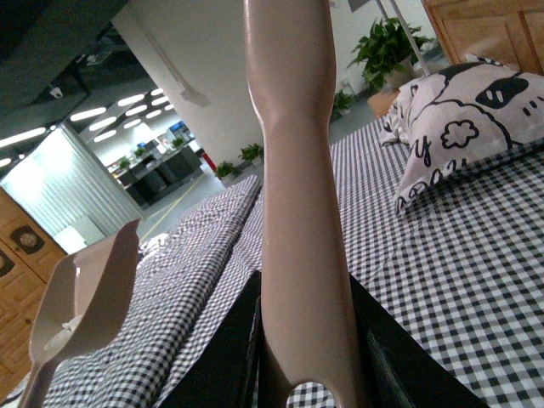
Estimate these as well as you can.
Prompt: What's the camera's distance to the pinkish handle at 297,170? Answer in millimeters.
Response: 99 millimeters

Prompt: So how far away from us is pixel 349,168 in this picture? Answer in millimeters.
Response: 1253 millimeters

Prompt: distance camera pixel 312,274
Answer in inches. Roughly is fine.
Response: 3 inches

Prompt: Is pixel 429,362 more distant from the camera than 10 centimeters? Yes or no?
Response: No

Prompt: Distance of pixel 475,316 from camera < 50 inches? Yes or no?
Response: Yes

